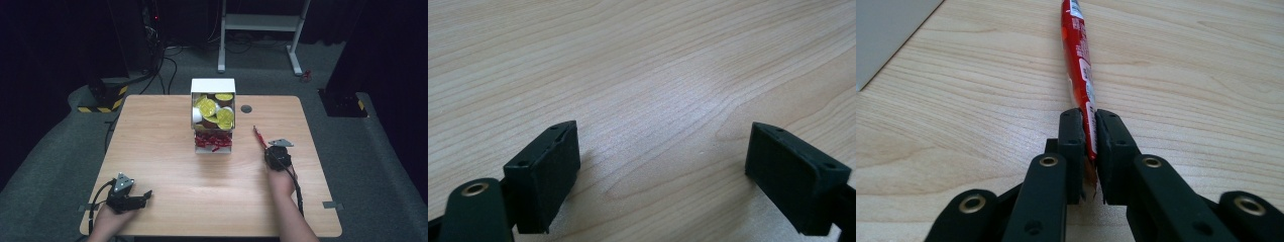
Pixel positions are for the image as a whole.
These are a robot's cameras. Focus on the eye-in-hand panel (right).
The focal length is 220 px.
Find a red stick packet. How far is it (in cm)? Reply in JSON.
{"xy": [1077, 56], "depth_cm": 11.8}
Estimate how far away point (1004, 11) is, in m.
0.174
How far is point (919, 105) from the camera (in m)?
0.126
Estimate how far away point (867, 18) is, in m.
0.122
